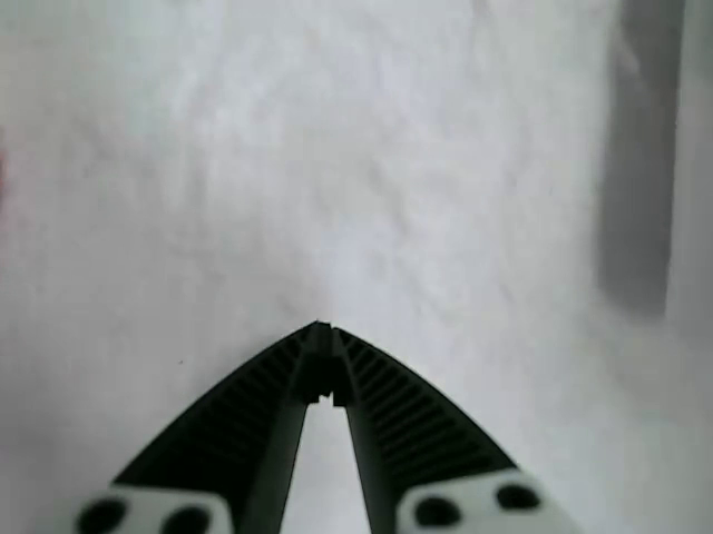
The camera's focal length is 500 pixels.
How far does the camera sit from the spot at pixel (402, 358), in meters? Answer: I'd estimate 0.144 meters.
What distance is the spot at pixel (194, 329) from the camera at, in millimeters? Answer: The camera is 148 millimeters from the spot at pixel (194, 329).
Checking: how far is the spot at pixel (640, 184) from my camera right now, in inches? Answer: Its depth is about 5.3 inches.
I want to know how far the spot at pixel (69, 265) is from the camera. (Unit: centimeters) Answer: Looks like 15.0 centimeters.
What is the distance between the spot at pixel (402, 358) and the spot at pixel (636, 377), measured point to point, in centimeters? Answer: It's about 6.4 centimeters.
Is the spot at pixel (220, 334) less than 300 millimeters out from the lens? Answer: Yes
